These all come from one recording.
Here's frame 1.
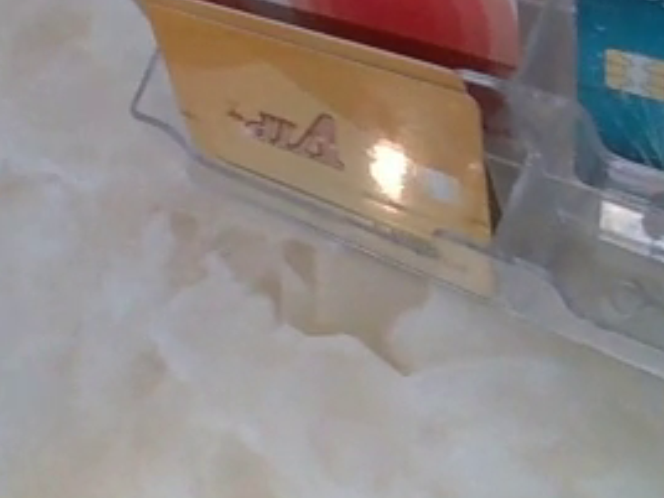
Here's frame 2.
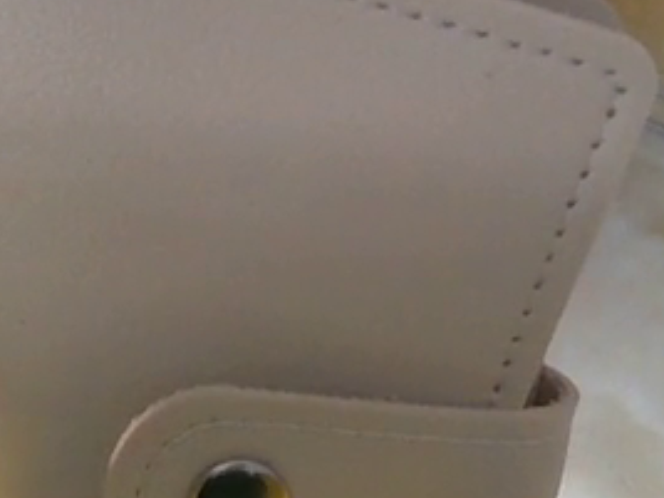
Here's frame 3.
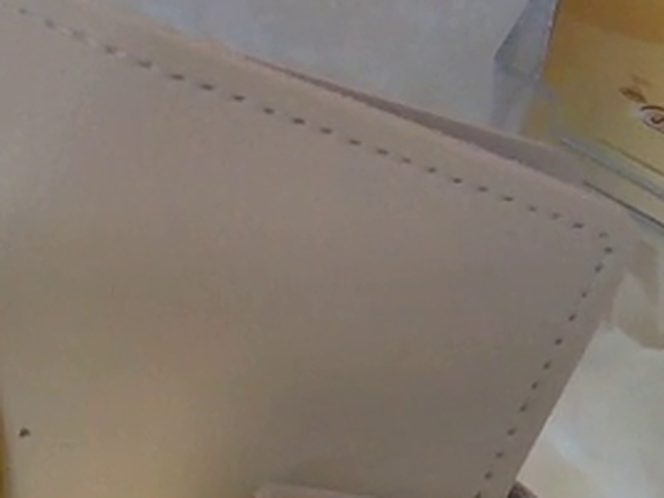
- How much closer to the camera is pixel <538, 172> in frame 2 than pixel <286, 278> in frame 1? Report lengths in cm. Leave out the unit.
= 15
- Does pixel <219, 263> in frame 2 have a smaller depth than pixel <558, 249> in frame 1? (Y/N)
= Y
